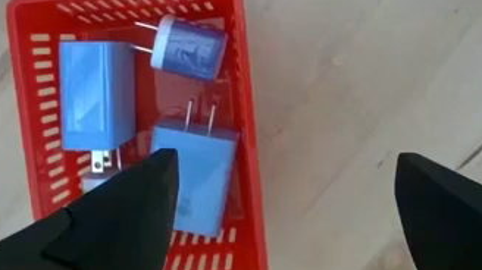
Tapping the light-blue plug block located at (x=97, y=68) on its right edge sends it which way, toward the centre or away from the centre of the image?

away from the centre

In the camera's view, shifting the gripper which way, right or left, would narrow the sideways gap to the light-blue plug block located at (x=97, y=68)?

left

